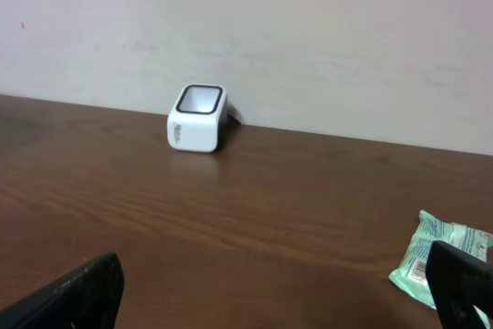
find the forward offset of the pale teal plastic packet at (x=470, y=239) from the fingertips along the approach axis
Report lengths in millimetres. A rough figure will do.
167 mm
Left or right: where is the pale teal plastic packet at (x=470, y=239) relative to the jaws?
Right
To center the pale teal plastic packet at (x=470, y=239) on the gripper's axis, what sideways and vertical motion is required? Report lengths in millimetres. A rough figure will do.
Right: 200 mm, then down: 118 mm
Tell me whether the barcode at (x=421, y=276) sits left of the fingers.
Nope
